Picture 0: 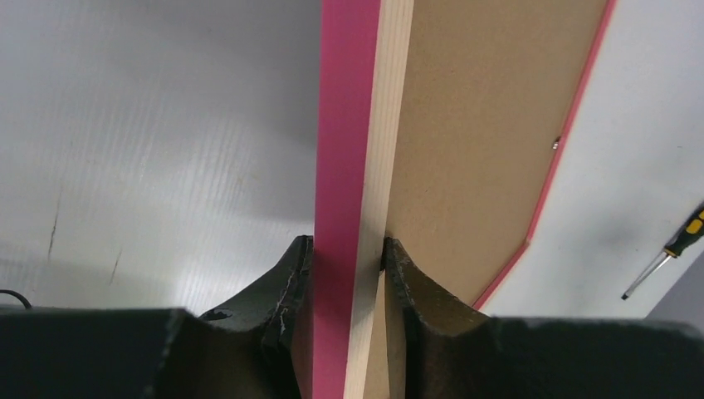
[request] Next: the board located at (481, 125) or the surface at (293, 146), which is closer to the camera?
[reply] The board located at (481, 125)
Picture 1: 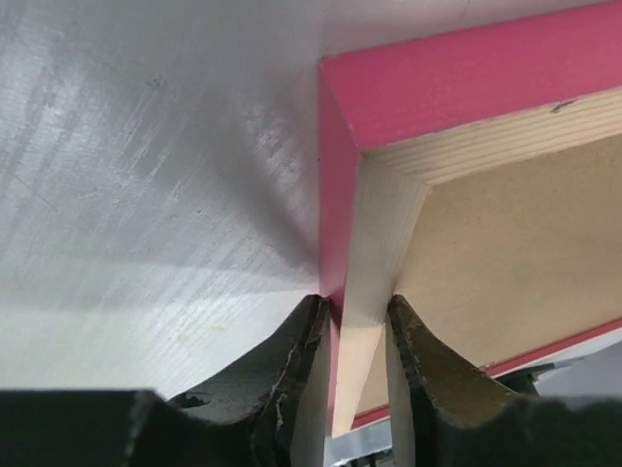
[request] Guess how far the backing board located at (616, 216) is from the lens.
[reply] 169 millimeters
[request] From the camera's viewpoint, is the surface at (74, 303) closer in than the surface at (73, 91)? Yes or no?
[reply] No
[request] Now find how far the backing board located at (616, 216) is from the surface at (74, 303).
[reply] 174 millimeters
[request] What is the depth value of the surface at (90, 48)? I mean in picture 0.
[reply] 216 millimeters
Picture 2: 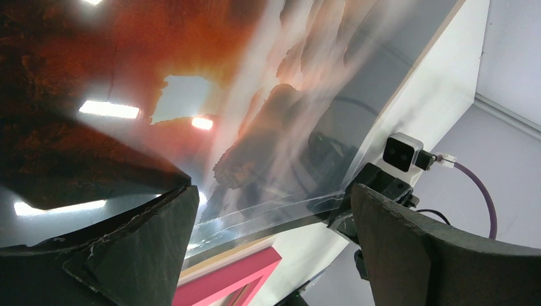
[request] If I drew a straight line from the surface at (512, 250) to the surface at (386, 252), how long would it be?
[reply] 46 millimeters
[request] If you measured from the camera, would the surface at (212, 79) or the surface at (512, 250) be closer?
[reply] The surface at (512, 250)
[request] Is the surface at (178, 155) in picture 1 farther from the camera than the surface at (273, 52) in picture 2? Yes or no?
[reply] No
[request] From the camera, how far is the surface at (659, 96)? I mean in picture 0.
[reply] 388 millimeters
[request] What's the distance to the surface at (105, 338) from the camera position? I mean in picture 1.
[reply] 156 millimeters
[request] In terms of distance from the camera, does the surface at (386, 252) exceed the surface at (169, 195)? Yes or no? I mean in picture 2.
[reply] No
